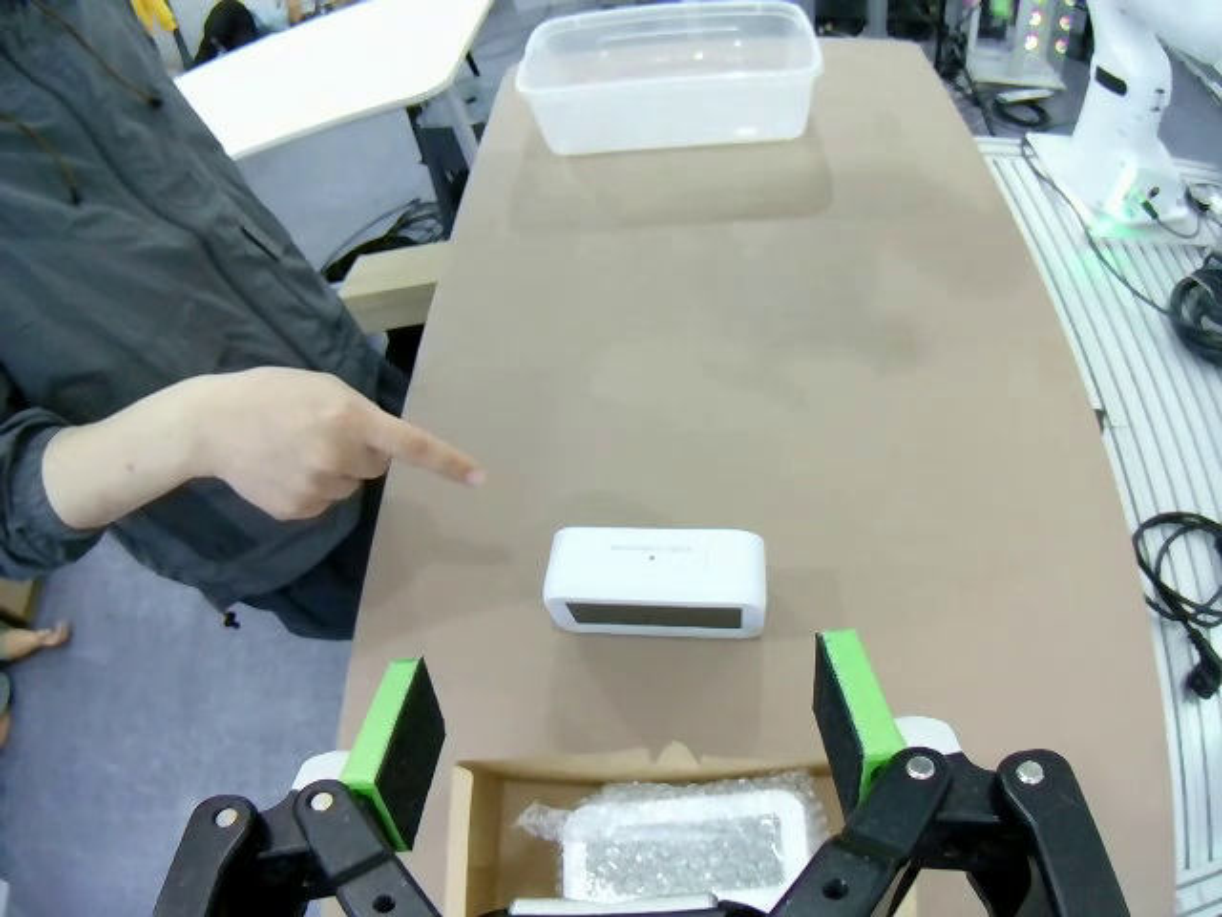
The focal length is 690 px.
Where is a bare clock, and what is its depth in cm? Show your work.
Pixel: (655, 583)
Edge pixels: (545, 580), (766, 585)
Size in pixels = √((766 − 545)² + (585 − 580)²) = 221 px
True size ≈ 13.2 cm
Depth = focal length × true size / size in pixels = 690 × 13.2 / 221 = 41.2 cm
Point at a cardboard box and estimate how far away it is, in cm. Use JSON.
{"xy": [480, 833], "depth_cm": 34.7}
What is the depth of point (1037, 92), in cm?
209.4
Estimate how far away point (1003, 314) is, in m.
0.55
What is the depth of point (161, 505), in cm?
50.8
